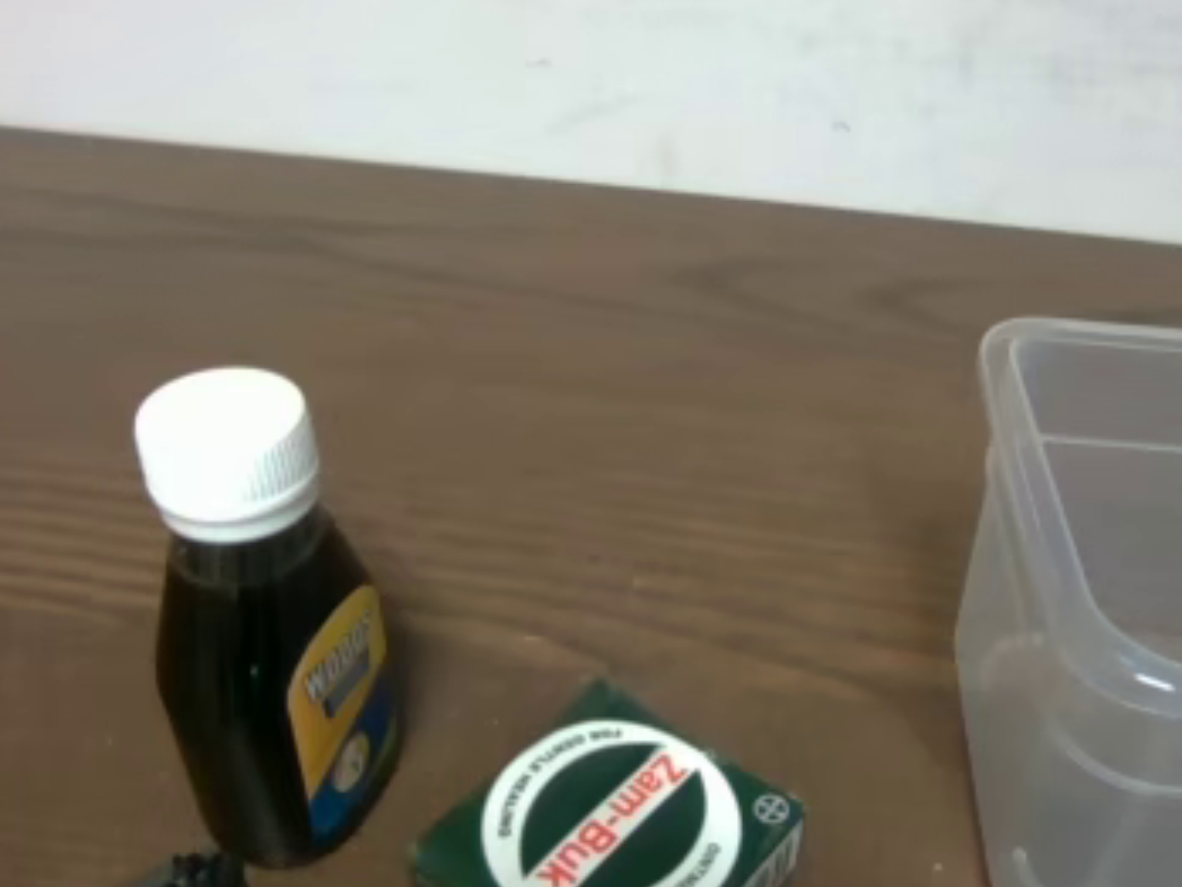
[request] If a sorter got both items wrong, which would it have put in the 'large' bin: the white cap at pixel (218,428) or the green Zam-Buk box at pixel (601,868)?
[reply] The white cap.
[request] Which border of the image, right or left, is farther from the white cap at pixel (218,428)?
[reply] Right.
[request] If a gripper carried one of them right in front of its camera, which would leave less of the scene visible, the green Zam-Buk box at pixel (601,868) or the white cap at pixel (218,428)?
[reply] The green Zam-Buk box.
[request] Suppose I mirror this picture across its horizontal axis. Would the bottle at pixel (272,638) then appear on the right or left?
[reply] Left.
